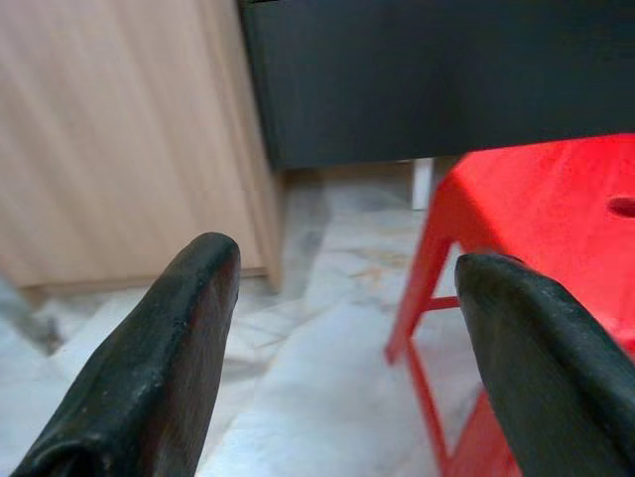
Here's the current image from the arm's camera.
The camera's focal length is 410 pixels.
<question>For my depth test, please say which of pixel (x=86, y=51) and pixel (x=135, y=135) is the farther object.</question>
<answer>Pixel (x=135, y=135)</answer>
<question>What distance separates pixel (x=552, y=336) from the camera (centimetres)?</question>
<answer>Around 6.6 centimetres</answer>
<question>Depth to pixel (x=517, y=154), please. I need it in centimetres.</question>
<answer>Around 42.6 centimetres</answer>
<question>Pixel (x=511, y=336) is less than 10 centimetres from camera, true?</question>
<answer>Yep</answer>
<question>Is pixel (x=224, y=20) more remote from the camera than pixel (x=265, y=219)?</question>
<answer>Nope</answer>
